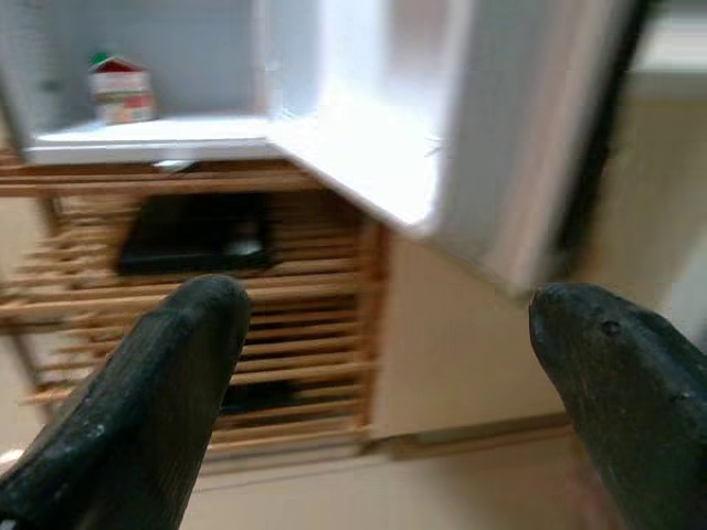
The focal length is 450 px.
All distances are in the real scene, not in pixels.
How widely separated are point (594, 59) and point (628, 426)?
0.719 ft

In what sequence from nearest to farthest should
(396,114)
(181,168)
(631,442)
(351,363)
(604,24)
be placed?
1. (631,442)
2. (604,24)
3. (396,114)
4. (181,168)
5. (351,363)

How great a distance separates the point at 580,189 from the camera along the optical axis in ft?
0.860

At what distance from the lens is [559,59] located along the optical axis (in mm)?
243

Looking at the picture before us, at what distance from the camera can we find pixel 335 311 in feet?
2.868

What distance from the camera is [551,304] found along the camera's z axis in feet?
0.304

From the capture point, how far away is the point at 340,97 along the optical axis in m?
0.472

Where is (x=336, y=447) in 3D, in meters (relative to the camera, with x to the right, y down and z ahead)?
(-0.036, 0.404, 0.942)

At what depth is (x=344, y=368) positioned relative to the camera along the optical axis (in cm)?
81.5

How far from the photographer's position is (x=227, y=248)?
2.471 feet

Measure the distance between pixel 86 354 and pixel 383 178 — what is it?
0.750 meters

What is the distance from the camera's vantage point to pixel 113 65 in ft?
2.020

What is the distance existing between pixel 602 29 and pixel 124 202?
0.880 meters

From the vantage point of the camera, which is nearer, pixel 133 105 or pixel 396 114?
pixel 396 114

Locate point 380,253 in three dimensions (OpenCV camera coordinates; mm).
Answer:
(44, -6, 718)

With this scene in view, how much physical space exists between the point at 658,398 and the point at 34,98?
0.725 meters

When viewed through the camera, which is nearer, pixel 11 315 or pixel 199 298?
pixel 199 298

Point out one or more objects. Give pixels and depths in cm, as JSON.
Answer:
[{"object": "carton", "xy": [122, 89], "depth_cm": 63.2}]
